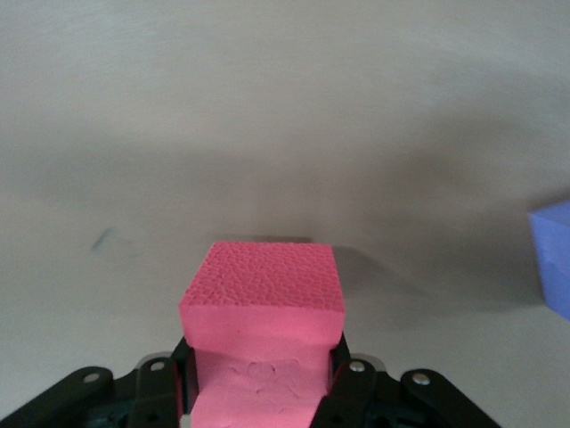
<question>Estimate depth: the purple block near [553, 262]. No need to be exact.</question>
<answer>approx. 18 cm</answer>
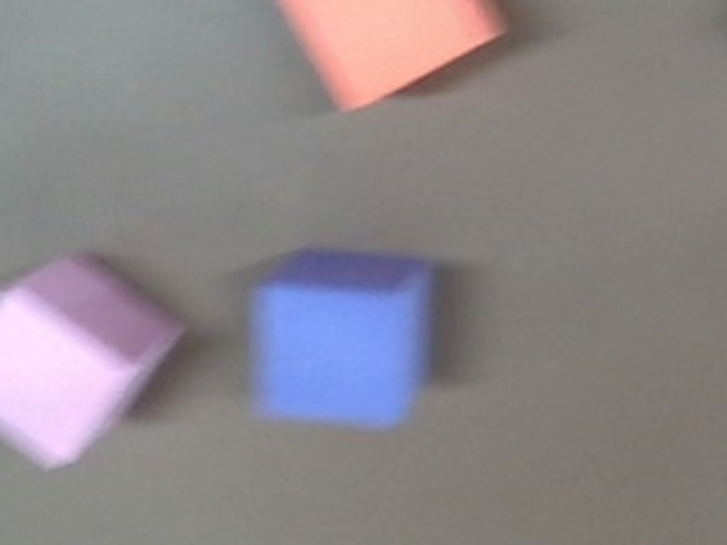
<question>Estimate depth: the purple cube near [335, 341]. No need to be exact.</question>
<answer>approx. 47 cm</answer>
